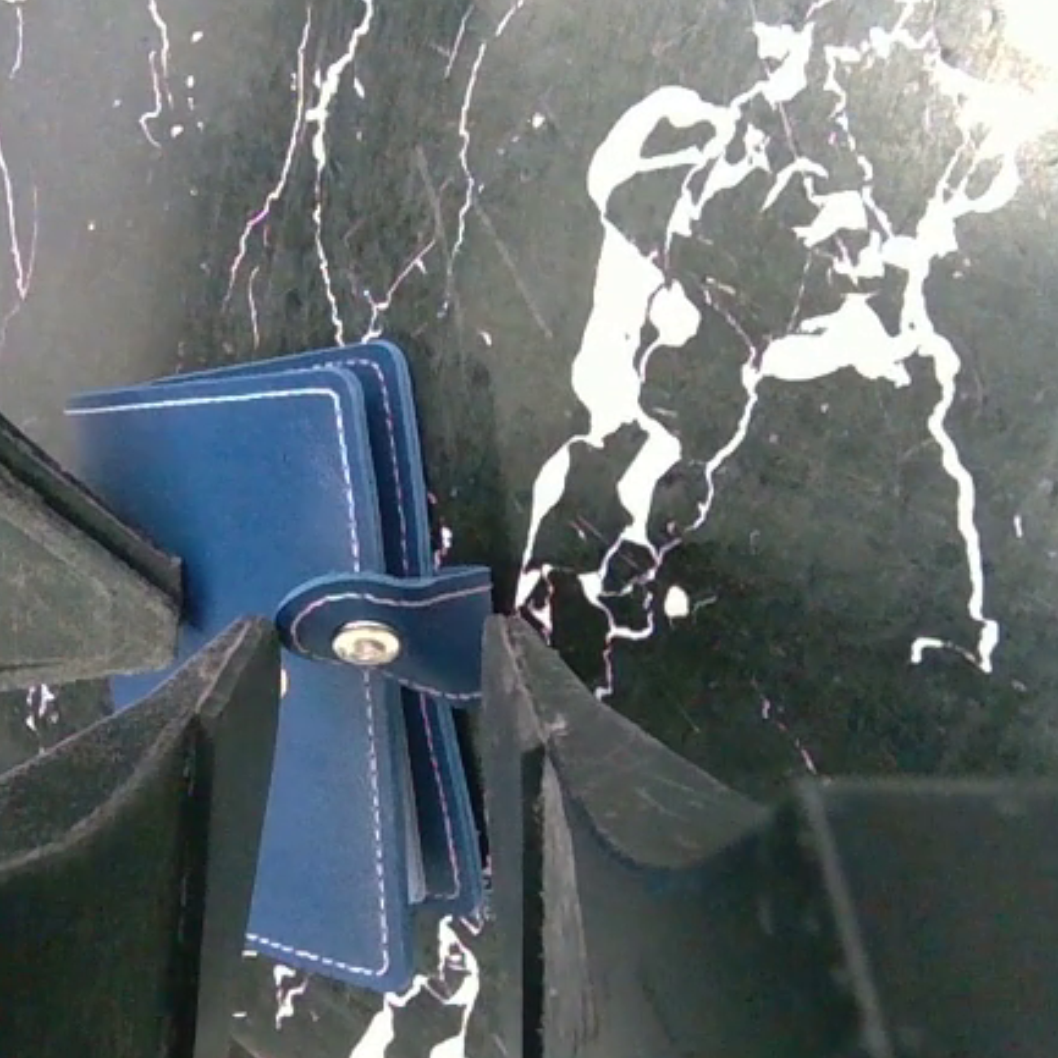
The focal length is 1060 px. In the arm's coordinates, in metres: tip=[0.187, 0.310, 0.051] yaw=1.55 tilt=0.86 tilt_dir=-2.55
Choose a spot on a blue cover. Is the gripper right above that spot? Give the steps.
Blue cover: at (250, 460)
Where the gripper would land: (416, 620)
Error right in the picture ~ -0.036 m
Error up in the picture ~ 0.021 m
Picture right, in the arm's axes = (cos(yaw), sin(yaw)) = (cos(1.55), sin(1.55)) = (0.021, 1.000)
Picture up, in the arm's axes = (-sin(yaw), cos(yaw)) = (-1.000, 0.021)
Move = error right * picture right + error up * picture up = -0.036 * (0.021, 1.000) + 0.021 * (-1.000, 0.021) = (-0.022, -0.036) m
New position = tip + move = (0.187, 0.310) + (-0.022, -0.036) = (0.165, 0.274) m
Distance to move = sqrt((-0.022)**2 + (-0.036)**2) = 0.042 m
Lined up (within 0.02 m)? 0.042 >= 0.02, so no
